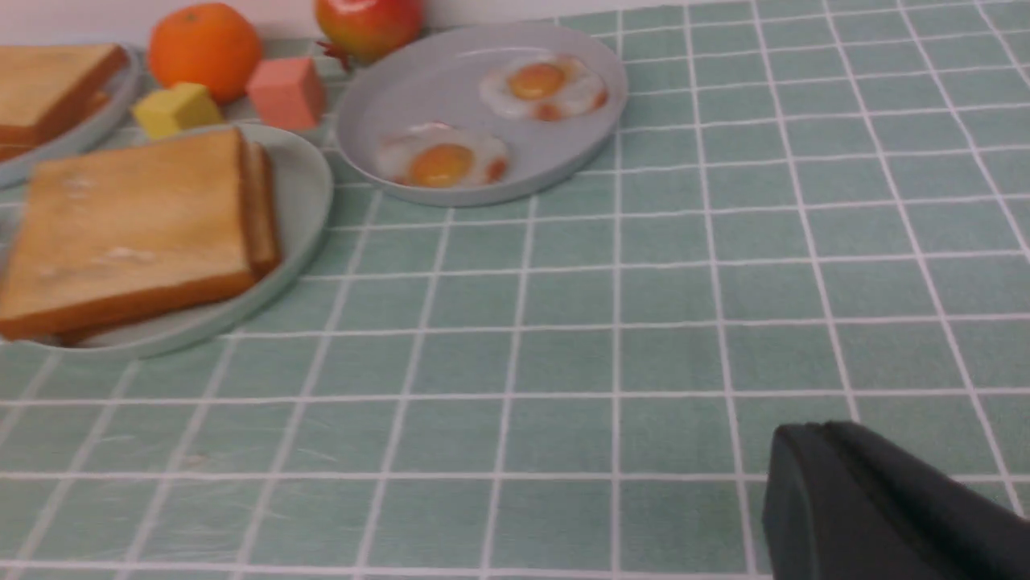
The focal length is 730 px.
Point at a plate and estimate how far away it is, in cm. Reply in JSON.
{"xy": [416, 89], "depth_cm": 51.5}
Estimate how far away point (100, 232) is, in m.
0.372
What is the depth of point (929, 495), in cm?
8.9
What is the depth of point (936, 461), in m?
0.278
